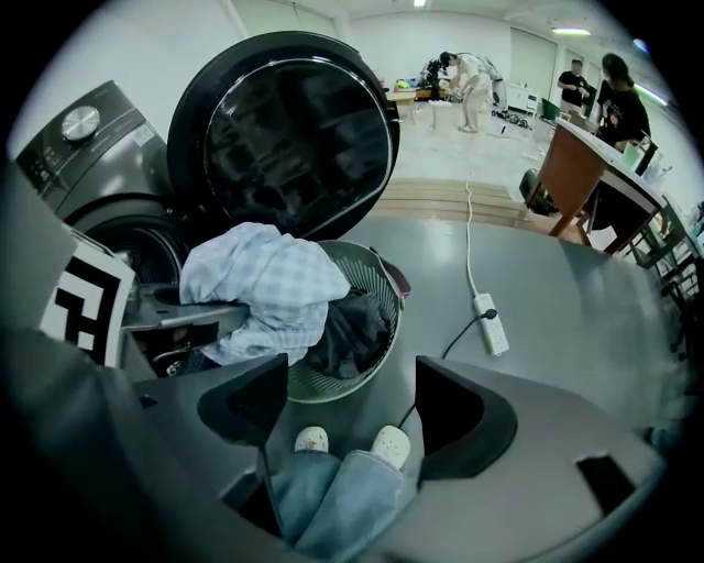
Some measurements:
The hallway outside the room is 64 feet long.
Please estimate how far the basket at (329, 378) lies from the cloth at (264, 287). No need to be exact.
It comes to 0.36 m.
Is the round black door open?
Yes, it's open.
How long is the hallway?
64 feet
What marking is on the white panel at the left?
It has a bold black, blocky, maze-like marking on white.
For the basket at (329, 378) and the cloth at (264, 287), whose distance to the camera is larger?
The basket is more distant.
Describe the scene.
A gripper holds a light blue checked cloth between an open front-loading machine and a basket with dark fabric in it. Someone in jeans and pale shoes stands just below. Behind, there is a bright room with several people, tables and a white power strip on the floor.
